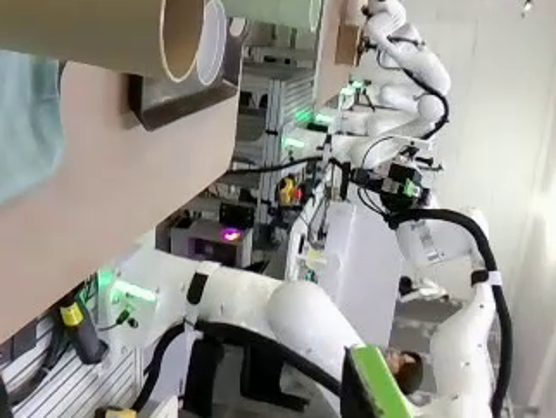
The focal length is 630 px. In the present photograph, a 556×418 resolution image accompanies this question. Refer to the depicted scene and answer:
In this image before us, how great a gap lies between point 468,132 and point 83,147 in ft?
16.69

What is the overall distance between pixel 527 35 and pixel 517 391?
305.3cm

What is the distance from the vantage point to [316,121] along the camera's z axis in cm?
301.0

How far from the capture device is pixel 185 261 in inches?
43.30

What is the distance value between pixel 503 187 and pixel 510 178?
0.326 feet

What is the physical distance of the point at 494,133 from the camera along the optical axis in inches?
207.01

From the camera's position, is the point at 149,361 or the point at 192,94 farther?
the point at 149,361

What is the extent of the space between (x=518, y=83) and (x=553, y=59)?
14.72 inches

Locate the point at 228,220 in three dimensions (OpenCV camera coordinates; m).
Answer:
(-0.230, 0.054, 2.940)

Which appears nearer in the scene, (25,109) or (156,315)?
(25,109)

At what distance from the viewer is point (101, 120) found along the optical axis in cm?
65.6

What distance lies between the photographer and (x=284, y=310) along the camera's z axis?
99.2 cm

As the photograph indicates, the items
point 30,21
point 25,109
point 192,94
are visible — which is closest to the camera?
point 30,21

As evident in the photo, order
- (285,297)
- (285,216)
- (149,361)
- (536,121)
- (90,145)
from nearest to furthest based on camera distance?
(90,145) < (285,297) < (149,361) < (285,216) < (536,121)

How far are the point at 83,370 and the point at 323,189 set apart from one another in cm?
208.9

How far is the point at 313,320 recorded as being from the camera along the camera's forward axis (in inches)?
37.75

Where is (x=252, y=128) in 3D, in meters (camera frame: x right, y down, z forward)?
(-0.106, -0.345, 2.689)

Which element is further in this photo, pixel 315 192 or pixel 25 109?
pixel 315 192

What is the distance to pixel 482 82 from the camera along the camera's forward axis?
16.940ft

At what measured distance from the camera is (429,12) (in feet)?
16.78

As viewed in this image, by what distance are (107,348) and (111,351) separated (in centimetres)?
11.3

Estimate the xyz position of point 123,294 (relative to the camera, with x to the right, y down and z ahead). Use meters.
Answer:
(-0.266, 0.151, 1.061)

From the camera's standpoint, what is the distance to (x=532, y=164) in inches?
205.60
